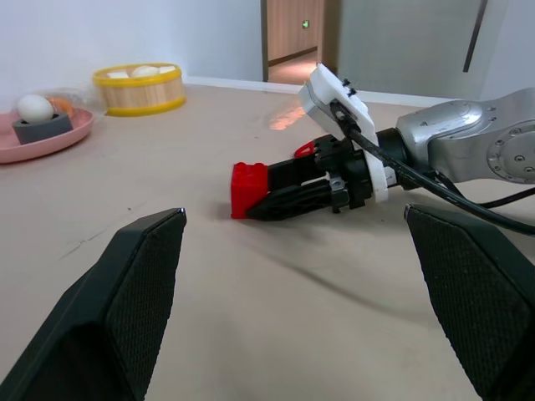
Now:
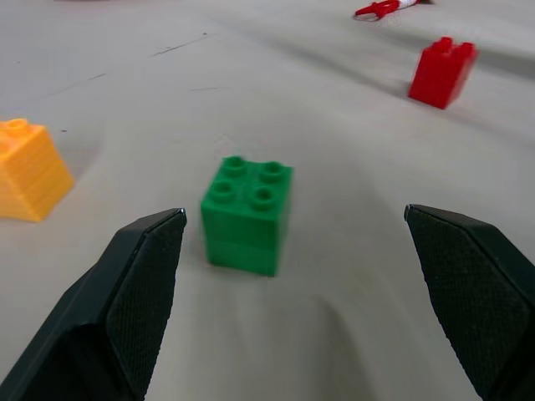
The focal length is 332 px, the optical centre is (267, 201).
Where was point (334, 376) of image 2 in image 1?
out of view
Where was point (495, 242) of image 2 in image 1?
on the gripper
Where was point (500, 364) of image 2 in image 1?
on the gripper
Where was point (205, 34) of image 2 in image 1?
[130, 208]
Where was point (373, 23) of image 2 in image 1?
hidden
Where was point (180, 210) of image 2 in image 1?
on the gripper
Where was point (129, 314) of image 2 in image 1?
on the gripper
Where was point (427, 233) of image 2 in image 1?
on the gripper
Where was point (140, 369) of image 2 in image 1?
on the gripper
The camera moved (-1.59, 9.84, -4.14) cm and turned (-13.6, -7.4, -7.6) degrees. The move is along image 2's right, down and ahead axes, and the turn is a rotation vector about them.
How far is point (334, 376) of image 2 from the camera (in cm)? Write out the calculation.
Same point in image 1: out of view, so can't triangulate
Depth by eye ≈ 10.7 cm
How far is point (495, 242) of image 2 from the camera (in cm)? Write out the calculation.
Same point in image 1: it moves with the camera, so can't triangulate
Depth by eye ≈ 7.0 cm
